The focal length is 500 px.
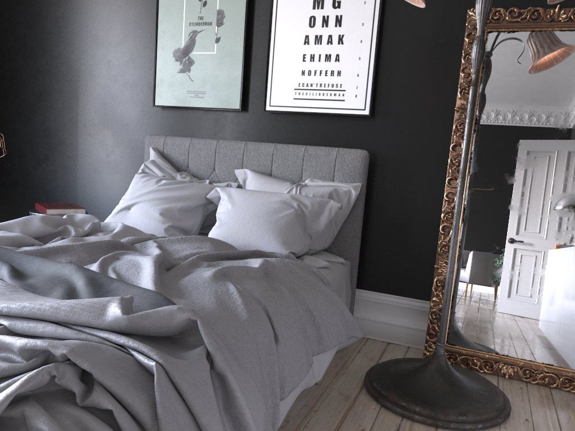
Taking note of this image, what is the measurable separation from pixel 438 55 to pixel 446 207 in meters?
0.97

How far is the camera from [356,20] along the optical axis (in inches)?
129

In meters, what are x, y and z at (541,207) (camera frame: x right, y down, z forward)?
(1.49, -0.11, 2.92)

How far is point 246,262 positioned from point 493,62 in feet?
6.37

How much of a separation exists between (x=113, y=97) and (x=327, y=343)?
2952 millimetres

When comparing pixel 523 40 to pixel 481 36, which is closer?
pixel 481 36

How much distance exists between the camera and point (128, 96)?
4.10m

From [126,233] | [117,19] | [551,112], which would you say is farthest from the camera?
[117,19]

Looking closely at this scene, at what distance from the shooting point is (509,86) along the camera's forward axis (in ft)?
9.75

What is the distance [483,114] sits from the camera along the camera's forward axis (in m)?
3.03

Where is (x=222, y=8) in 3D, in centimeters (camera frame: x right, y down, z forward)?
(-47, -159, 364)

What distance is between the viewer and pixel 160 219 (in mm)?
3151

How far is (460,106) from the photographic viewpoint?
3.05 meters

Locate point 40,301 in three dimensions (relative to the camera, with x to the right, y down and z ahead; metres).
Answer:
(-0.72, 0.22, 1.45)

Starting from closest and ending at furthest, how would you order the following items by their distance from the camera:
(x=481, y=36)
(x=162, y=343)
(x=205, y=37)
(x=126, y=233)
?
(x=162, y=343) < (x=481, y=36) < (x=126, y=233) < (x=205, y=37)

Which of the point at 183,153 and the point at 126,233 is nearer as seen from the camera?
the point at 126,233

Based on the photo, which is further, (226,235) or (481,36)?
(226,235)

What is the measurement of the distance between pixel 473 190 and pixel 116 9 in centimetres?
313

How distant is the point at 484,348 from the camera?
10.00 ft

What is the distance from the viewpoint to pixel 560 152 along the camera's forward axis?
2879 mm

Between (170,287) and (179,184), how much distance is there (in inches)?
57.5

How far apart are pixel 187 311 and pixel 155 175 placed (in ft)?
7.66

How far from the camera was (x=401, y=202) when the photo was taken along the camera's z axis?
11.0ft
